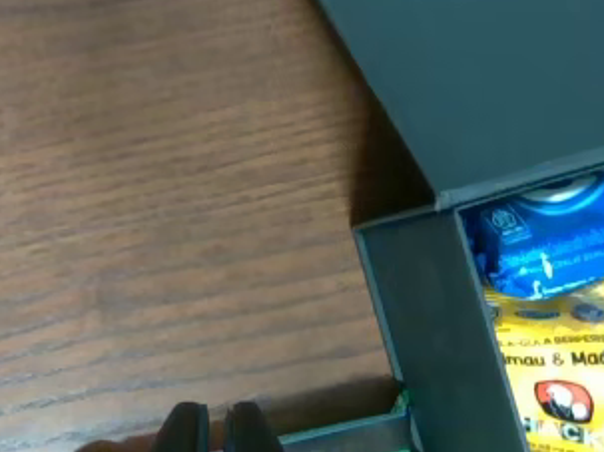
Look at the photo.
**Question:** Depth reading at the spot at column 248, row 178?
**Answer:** 27.6 centimetres

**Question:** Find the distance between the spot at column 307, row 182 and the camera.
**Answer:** 28.3 centimetres

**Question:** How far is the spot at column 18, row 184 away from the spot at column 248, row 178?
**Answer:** 9.5 centimetres

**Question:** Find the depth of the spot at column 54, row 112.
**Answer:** 25.5 centimetres

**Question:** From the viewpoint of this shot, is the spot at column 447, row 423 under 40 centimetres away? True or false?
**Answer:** true

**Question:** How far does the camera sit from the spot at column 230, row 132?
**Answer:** 27.5 centimetres

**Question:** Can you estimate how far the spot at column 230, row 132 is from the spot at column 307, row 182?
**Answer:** 4.0 centimetres

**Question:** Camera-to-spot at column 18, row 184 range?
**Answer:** 24.9 centimetres

